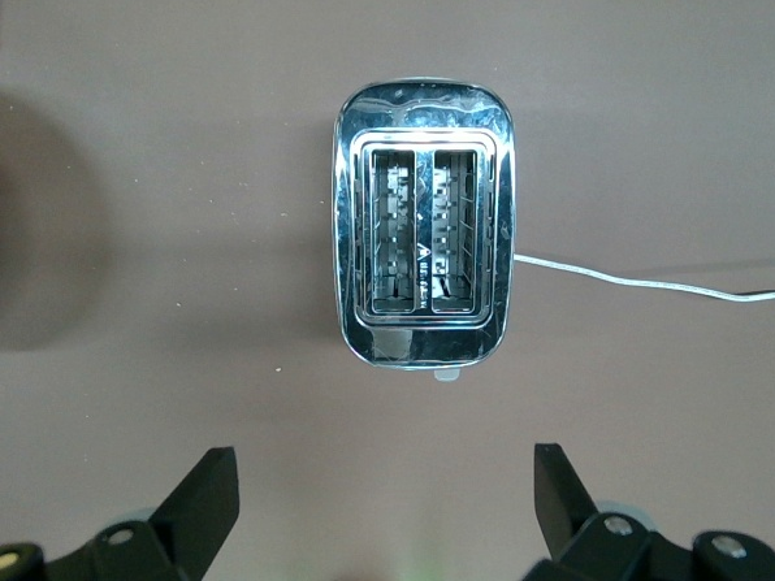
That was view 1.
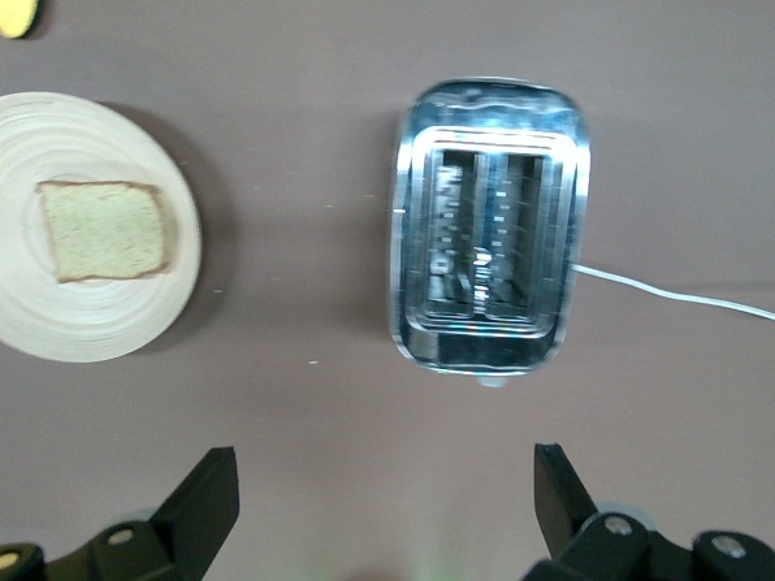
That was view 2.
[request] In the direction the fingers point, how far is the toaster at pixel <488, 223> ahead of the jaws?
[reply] around 0.265 meters
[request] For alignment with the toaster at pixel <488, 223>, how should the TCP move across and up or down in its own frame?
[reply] 0.071 meters right / 0.069 meters up
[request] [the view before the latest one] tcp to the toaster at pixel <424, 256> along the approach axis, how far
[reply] around 0.276 meters
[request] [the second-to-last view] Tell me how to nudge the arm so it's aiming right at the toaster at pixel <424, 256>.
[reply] 0.018 meters right / 0.040 meters up
